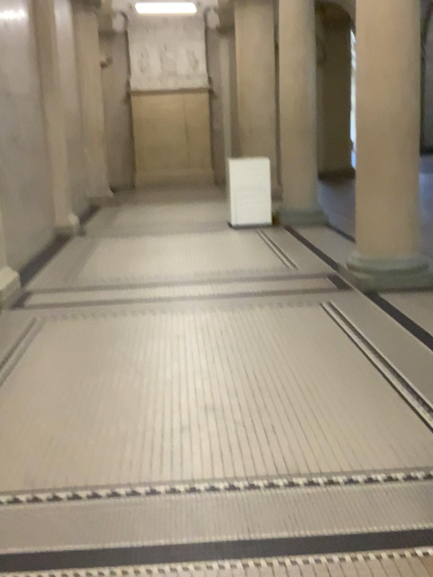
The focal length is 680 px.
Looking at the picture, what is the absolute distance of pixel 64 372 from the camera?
4.14 meters

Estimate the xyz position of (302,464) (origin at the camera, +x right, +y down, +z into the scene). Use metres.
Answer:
(0.36, 0.74, 2.95)

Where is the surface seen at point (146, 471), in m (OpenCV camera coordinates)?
(-0.30, 0.77, 2.94)

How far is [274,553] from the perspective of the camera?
2358mm

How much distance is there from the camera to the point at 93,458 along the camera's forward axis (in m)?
3.07

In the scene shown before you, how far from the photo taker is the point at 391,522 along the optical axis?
8.27 ft

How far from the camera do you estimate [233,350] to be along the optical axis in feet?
14.6

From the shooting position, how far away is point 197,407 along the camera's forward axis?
141 inches

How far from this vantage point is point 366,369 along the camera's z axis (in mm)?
4004

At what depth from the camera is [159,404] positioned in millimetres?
3632

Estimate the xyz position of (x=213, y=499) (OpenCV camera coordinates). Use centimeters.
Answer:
(-1, 82, 271)

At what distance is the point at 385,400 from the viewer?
355cm

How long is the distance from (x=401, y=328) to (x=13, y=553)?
3.08 metres
